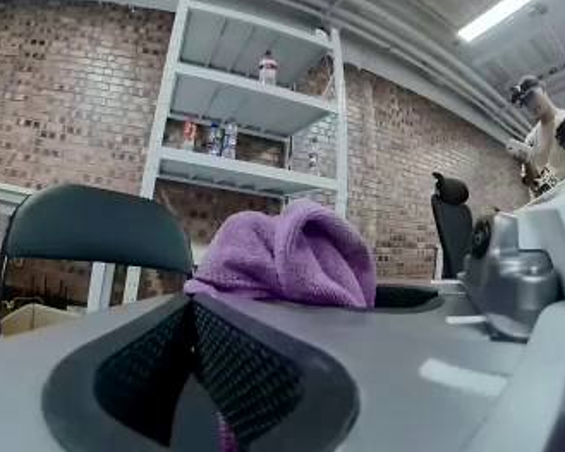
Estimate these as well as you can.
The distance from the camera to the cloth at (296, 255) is 4.9 inches.
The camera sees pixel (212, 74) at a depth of 41.4 inches.
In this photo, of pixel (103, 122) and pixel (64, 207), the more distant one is pixel (103, 122).
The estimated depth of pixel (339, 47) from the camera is 57.5 inches.
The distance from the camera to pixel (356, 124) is 93.4 inches.
